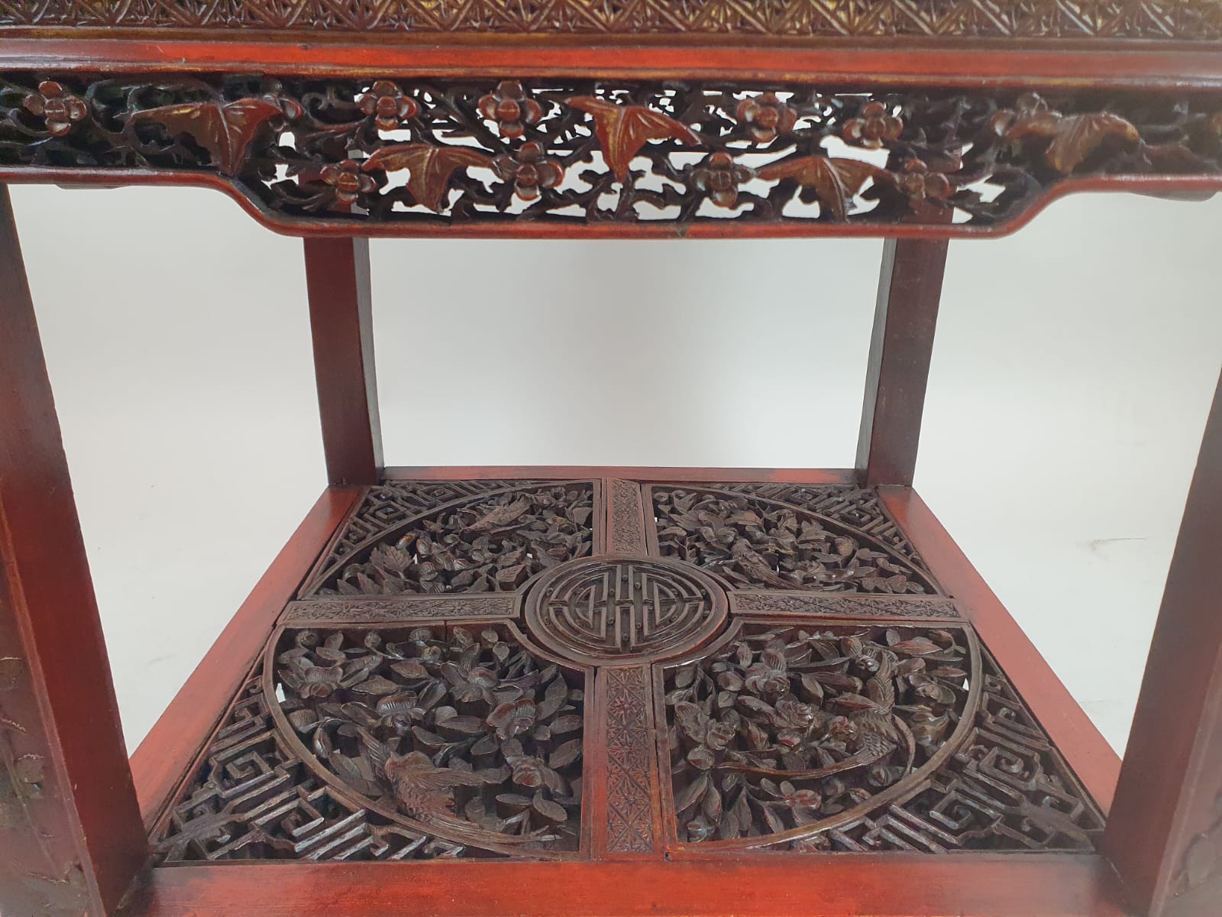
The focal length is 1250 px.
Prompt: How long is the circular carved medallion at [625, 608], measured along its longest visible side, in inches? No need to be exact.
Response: 4 in

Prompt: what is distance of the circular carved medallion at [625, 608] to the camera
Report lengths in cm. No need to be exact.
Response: 70 cm

